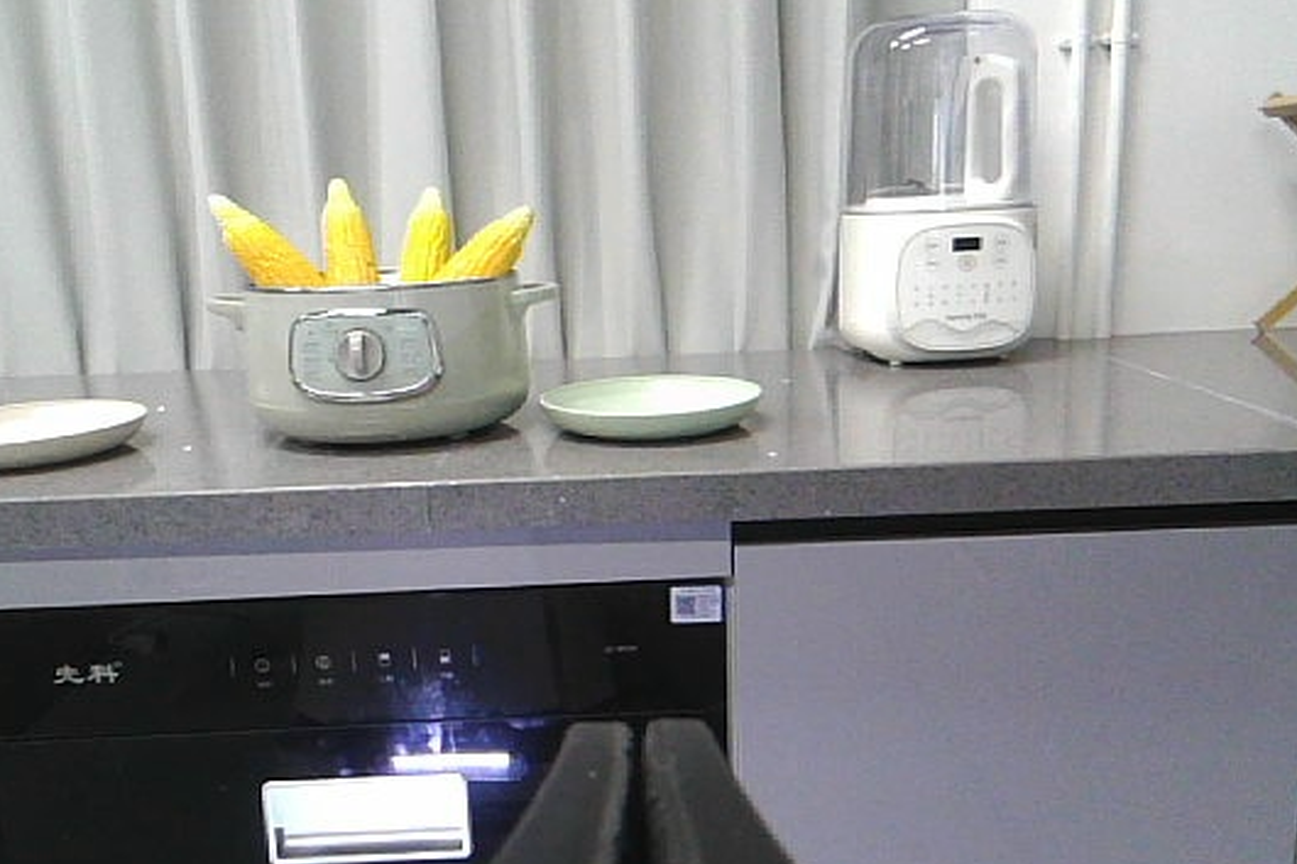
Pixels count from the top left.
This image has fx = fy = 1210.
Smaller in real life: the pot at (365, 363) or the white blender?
The pot
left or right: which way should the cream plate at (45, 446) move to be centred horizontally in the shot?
Right
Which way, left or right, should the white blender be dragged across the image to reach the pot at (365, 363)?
Left
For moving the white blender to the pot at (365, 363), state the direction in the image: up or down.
Down
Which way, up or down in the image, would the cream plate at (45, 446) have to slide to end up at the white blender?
Up
